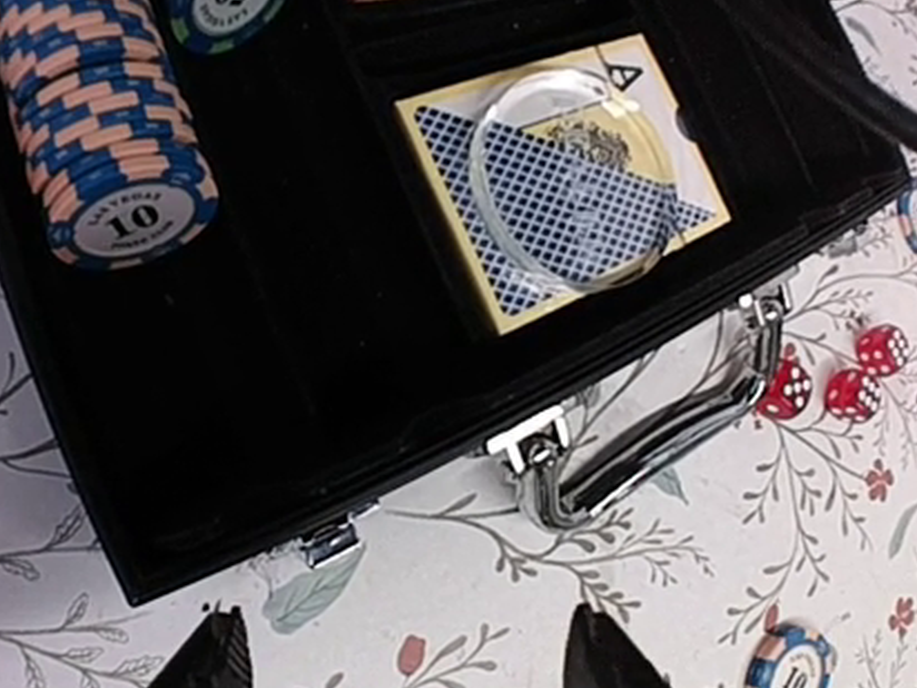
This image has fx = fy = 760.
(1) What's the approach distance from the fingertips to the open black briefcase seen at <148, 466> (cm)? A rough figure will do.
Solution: Roughly 6 centimetres.
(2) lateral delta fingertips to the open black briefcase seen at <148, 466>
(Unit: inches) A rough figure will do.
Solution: Left by 2 inches.
